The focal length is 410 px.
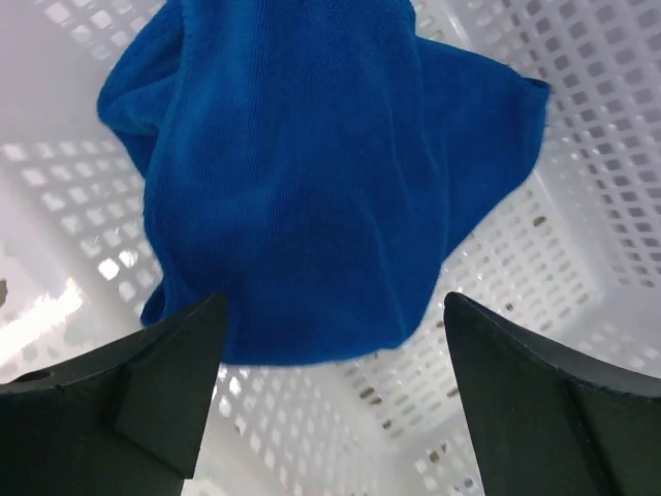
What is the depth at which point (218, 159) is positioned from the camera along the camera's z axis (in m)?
0.165

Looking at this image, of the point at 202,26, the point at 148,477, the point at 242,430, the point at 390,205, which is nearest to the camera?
the point at 148,477

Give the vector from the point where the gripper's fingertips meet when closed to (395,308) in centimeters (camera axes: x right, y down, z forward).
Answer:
(3.0, 1.0, 5.8)

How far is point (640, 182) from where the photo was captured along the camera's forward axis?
22.2cm

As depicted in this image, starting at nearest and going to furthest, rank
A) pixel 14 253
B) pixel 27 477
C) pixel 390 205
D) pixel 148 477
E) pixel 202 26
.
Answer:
1. pixel 27 477
2. pixel 148 477
3. pixel 202 26
4. pixel 390 205
5. pixel 14 253

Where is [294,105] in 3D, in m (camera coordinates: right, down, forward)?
(-0.019, -0.063, 0.173)

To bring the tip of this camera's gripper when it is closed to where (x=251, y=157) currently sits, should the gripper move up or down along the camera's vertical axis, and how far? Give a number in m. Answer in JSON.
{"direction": "up", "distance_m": 0.058}

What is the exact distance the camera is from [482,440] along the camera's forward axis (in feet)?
0.367

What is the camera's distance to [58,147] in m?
0.224

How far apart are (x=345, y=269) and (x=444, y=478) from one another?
0.197 m

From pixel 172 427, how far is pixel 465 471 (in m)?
0.260

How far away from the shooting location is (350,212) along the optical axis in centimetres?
19.1

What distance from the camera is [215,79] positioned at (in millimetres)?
160

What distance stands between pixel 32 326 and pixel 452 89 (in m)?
0.276

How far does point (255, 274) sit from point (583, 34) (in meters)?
0.197

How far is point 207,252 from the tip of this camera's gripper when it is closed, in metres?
0.061

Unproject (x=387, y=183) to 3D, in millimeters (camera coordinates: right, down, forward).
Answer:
(24, -35, 201)

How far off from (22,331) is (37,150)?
0.348 feet

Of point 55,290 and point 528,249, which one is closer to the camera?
point 55,290

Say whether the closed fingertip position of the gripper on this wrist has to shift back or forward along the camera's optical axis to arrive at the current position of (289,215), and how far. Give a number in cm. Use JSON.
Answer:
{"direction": "forward", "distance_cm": 3.1}

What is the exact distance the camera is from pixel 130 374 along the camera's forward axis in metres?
0.081

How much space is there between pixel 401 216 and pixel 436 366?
12.2cm

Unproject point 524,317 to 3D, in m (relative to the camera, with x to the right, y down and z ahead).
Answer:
(0.125, 0.043, 0.273)

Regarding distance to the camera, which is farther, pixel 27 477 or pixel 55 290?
pixel 55 290

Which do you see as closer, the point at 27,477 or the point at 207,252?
the point at 27,477

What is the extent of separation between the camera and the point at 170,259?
0.167 meters

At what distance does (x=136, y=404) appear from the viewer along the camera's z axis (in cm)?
8.3
